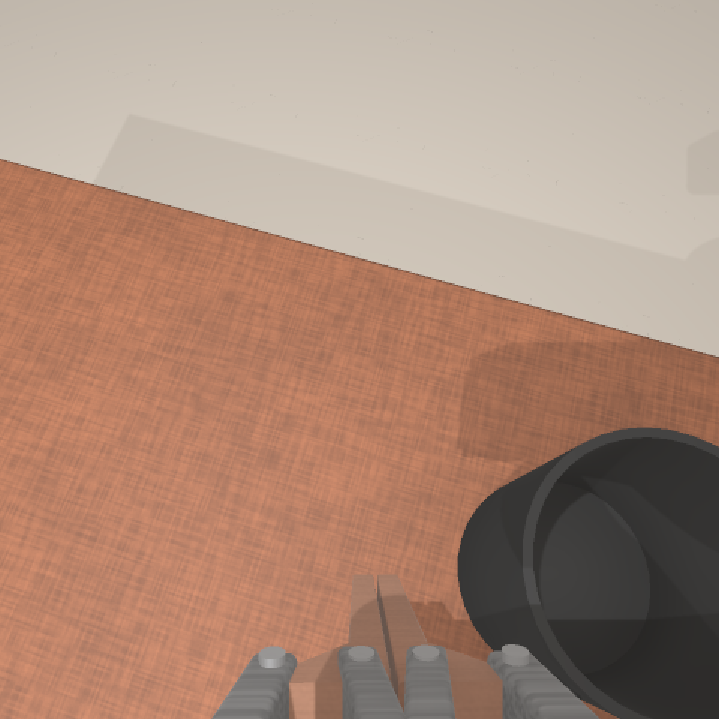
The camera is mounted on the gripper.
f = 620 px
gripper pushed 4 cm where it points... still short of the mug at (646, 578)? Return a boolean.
true
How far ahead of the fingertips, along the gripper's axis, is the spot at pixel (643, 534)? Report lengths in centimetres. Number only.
9.9
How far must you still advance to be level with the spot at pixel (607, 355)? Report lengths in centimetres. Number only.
13.8
